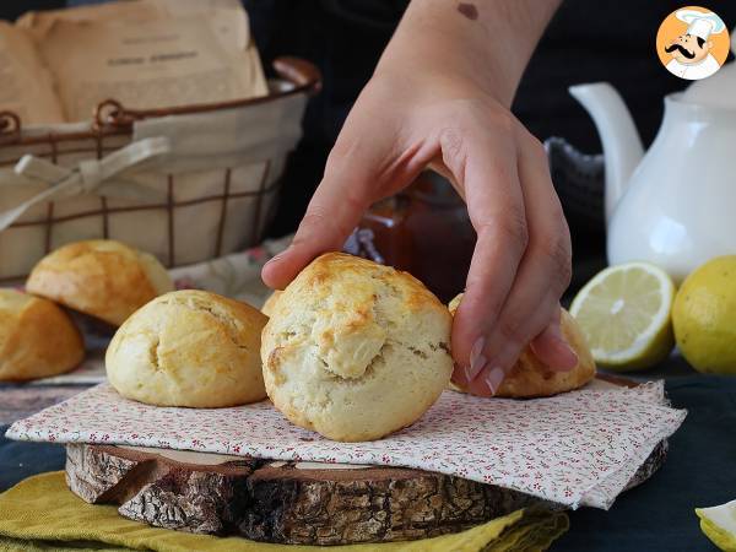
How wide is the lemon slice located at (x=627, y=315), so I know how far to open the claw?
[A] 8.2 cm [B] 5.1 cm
B
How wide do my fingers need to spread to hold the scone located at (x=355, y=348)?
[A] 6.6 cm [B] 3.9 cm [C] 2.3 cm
A
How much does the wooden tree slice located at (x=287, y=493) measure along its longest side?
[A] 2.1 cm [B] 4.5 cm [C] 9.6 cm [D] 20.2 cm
D
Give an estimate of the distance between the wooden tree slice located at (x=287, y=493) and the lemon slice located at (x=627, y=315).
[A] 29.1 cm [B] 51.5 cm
A
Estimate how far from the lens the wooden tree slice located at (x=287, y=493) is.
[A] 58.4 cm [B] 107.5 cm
A
